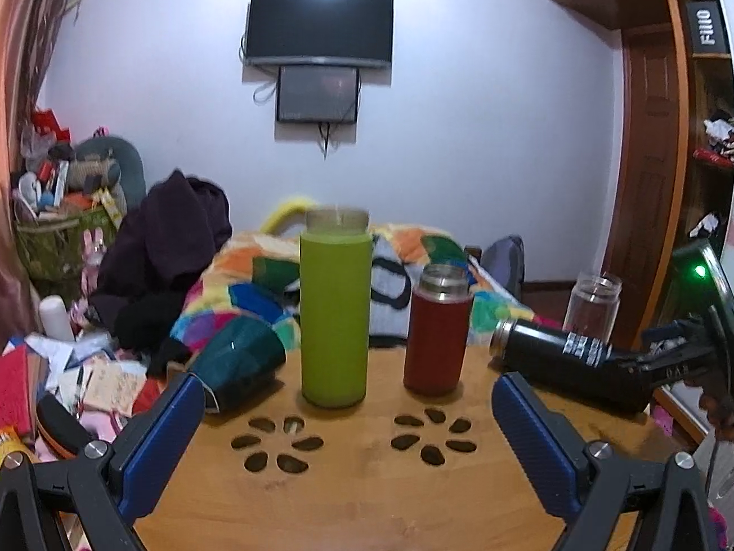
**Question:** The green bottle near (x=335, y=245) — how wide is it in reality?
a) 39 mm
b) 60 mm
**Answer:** b

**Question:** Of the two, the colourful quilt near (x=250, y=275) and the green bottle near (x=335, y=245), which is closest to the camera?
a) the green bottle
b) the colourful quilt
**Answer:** a

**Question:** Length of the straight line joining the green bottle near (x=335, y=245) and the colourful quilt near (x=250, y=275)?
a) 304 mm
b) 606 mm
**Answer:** b

